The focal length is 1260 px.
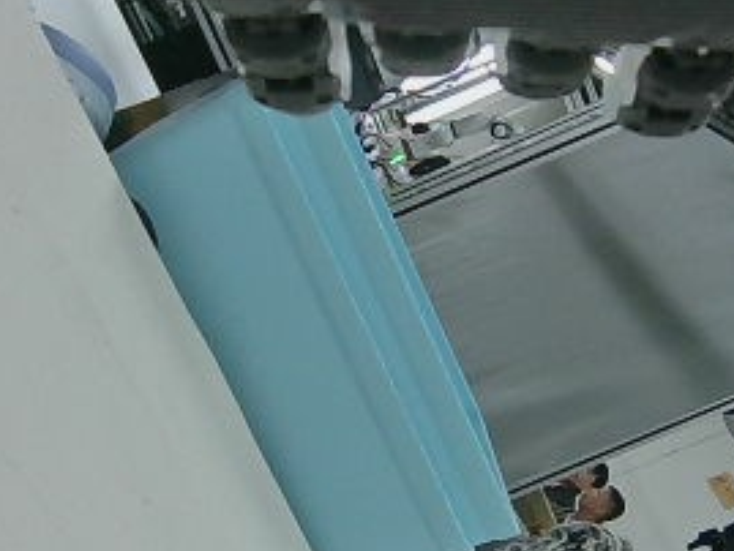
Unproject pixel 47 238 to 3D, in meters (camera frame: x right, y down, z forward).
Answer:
(-0.132, -0.015, 0.530)

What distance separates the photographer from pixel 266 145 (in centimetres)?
70.1

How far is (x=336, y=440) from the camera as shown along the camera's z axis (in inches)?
29.33

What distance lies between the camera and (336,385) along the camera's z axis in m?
0.74

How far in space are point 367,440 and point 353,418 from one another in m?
0.02

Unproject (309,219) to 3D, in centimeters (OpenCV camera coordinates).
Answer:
(-3.2, -3.1, 70.9)

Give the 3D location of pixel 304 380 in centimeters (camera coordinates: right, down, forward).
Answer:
(-3.6, 6.1, 73.6)

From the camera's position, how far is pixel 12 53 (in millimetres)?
595

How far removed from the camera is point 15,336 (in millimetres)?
452

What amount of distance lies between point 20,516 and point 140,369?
0.615 feet

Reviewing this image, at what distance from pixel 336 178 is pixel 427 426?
0.522 ft

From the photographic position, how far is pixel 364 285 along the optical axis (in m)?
0.74

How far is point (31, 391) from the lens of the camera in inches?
17.52

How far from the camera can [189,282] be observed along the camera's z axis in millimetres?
723

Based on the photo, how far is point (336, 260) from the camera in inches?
28.88
